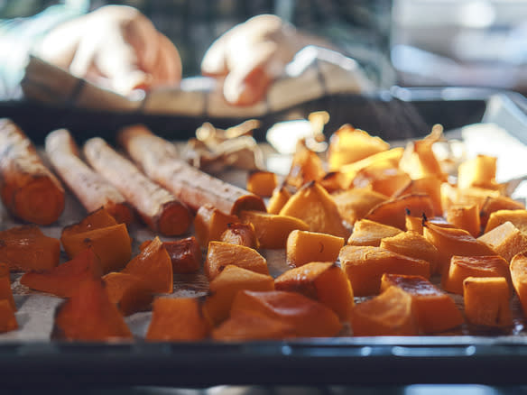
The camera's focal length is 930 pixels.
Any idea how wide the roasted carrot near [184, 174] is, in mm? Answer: 21
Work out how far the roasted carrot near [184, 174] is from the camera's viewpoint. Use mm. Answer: 583
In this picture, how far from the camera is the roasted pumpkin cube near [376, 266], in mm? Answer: 450
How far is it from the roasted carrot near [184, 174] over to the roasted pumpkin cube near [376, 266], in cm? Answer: 17.1
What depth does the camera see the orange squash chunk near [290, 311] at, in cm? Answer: 40.3
